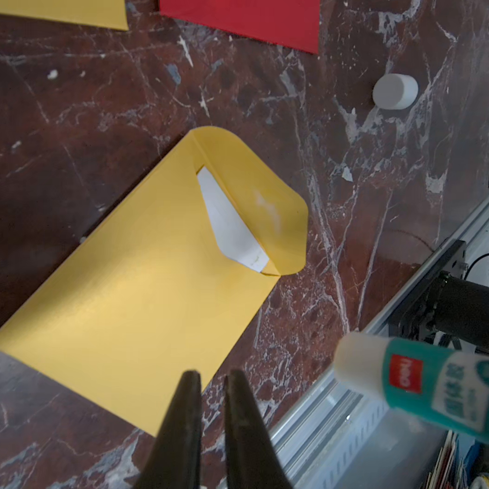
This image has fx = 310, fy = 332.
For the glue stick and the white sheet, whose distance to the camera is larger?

white sheet

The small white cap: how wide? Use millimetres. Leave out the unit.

31

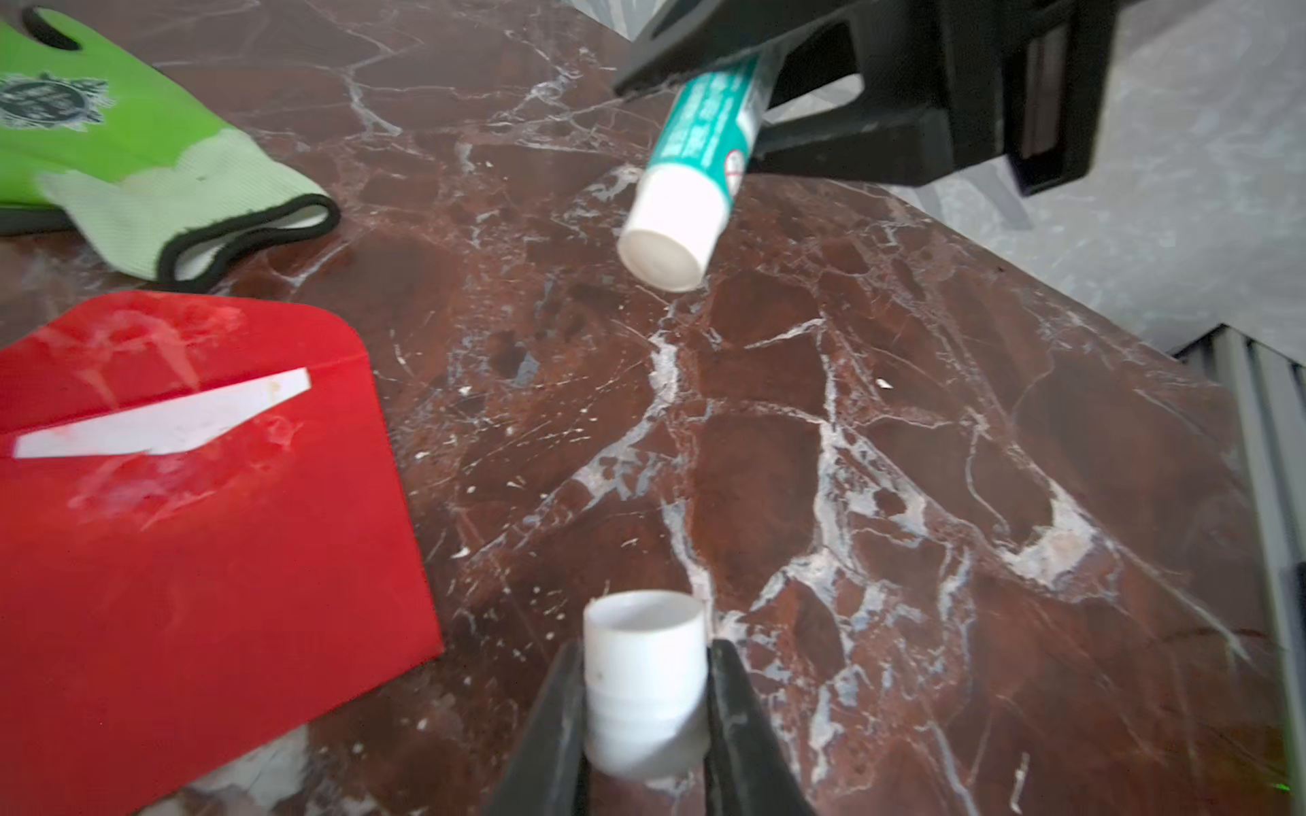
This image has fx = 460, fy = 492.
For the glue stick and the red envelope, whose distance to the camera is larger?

red envelope

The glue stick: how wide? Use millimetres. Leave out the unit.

22

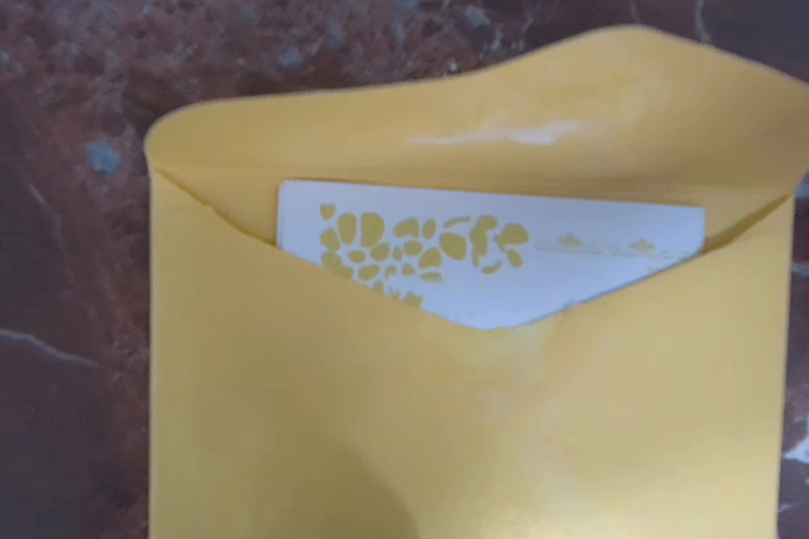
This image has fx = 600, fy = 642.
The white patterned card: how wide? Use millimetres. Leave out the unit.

21

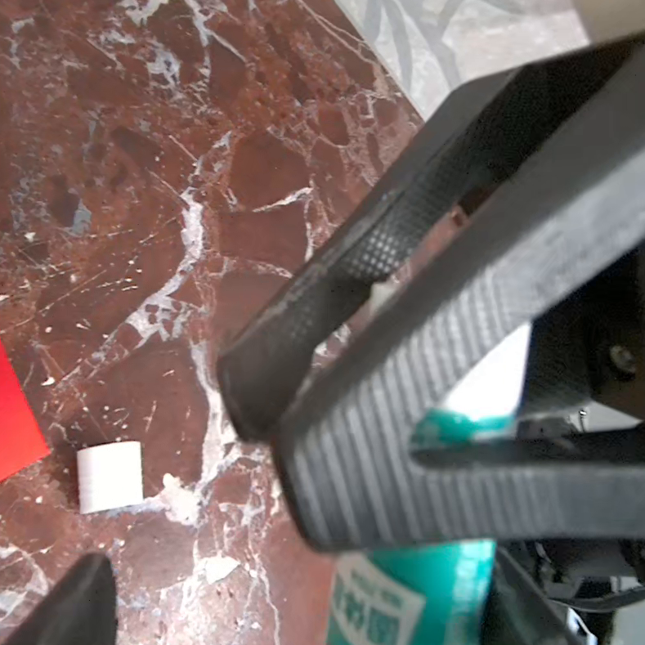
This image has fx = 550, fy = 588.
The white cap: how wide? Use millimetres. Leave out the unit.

25

